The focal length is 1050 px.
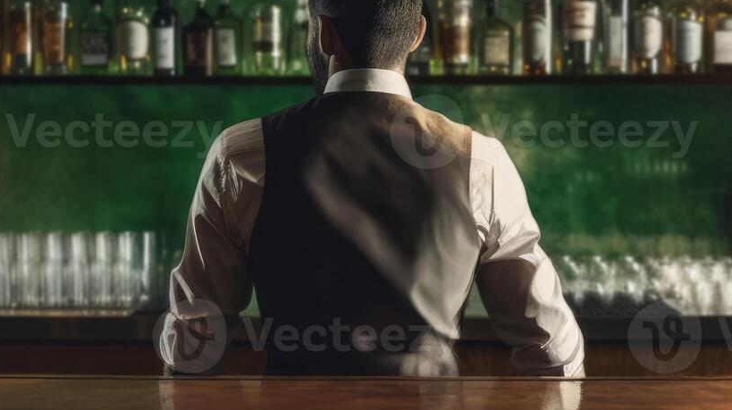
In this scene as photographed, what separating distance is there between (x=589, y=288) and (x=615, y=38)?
2.48 feet

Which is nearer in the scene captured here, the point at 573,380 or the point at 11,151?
the point at 573,380

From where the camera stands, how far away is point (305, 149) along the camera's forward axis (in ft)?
4.61

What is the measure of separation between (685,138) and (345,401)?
245cm

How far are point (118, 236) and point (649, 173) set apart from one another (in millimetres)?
1580

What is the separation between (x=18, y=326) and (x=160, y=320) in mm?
359

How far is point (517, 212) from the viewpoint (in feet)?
4.68

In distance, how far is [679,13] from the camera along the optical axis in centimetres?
294

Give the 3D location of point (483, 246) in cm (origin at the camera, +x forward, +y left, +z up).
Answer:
(143, -16, -6)

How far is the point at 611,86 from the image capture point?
3.15 meters

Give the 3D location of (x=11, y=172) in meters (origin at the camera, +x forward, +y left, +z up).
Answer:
(3.17, 1.06, 0.10)

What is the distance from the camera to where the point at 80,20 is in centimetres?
310

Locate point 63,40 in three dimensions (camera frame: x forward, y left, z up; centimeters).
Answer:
(293, 84, 46)

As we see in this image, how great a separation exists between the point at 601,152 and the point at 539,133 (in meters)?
0.20

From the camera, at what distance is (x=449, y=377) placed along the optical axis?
1207mm

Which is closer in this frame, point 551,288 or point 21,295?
point 551,288

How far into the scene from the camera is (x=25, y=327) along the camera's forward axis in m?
2.58

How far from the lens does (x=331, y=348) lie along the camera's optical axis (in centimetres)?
138

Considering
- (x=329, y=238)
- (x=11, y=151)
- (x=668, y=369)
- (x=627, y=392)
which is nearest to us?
(x=627, y=392)

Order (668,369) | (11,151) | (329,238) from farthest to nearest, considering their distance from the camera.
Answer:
(11,151)
(668,369)
(329,238)

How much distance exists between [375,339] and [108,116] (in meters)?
2.02

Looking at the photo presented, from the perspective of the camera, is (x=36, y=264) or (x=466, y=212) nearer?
(x=466, y=212)

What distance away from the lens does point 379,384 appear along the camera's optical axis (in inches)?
40.9
